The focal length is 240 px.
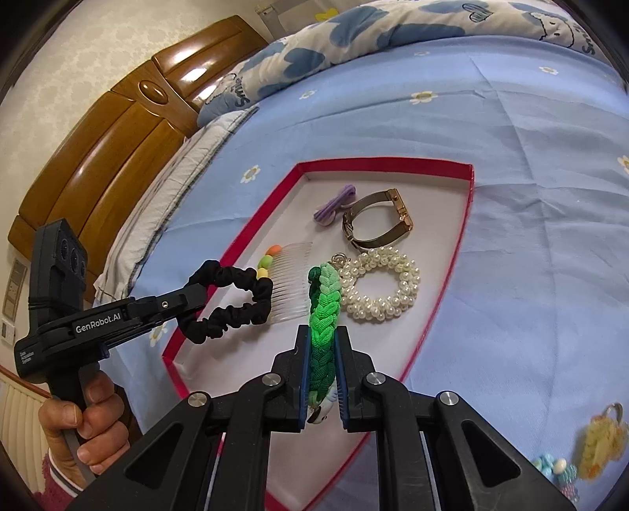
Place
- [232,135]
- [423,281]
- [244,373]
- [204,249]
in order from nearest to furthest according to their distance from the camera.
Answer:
1. [423,281]
2. [244,373]
3. [204,249]
4. [232,135]

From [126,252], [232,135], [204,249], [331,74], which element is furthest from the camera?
[232,135]

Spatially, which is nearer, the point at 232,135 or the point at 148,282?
the point at 148,282

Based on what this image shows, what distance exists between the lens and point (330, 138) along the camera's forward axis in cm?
32.5

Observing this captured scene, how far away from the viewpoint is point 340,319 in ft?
0.57

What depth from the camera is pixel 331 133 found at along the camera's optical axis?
1.092ft

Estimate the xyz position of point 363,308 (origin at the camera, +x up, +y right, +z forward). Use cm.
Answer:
(-2.6, 2.9, 16.0)

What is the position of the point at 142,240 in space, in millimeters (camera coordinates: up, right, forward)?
(72, -442, 483)

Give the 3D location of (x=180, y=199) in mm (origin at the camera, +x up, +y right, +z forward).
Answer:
(185, -366, 542)

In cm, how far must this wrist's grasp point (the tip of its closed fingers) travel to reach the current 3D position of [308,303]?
6.8

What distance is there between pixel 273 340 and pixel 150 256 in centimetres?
47.8

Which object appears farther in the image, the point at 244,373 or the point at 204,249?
the point at 204,249

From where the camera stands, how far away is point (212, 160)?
0.59 metres

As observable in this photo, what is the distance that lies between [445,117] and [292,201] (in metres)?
0.23

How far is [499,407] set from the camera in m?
0.09

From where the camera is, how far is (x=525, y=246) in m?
0.13

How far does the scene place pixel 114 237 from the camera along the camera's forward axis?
0.69 m

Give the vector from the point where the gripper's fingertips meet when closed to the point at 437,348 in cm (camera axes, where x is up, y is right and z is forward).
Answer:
(-1.2, 7.1, 0.2)

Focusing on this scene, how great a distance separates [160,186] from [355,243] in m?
0.63

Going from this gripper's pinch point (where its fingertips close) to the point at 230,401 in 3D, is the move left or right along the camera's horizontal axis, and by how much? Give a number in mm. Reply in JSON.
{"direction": "left", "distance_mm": 30}

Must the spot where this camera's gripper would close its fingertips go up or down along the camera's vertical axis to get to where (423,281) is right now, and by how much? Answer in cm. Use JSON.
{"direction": "up", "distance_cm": 2.8}

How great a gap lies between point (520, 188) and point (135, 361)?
1.748 ft

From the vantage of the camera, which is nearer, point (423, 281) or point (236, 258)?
point (423, 281)

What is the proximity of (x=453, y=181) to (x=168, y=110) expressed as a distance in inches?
46.12

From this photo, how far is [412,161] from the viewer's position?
0.640ft

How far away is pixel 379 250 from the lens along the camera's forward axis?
0.577 feet

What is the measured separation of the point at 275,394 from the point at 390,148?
27.5 centimetres
